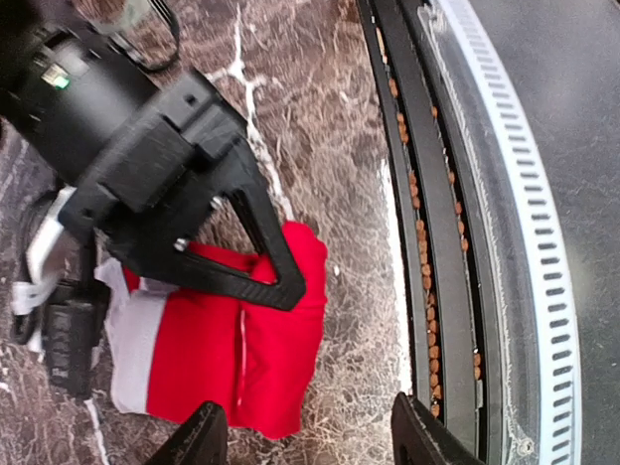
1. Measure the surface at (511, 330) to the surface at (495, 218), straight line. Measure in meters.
I get 0.075 meters.
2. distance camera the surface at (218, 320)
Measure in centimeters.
Somewhere near 15.6 centimeters.
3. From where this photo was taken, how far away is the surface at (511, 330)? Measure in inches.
Its depth is about 7.2 inches.
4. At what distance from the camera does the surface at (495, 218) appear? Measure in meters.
The camera is 0.207 meters from the surface at (495, 218).
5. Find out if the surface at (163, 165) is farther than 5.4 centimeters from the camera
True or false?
True.
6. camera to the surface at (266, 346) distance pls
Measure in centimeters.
The depth is 14.7 centimeters.
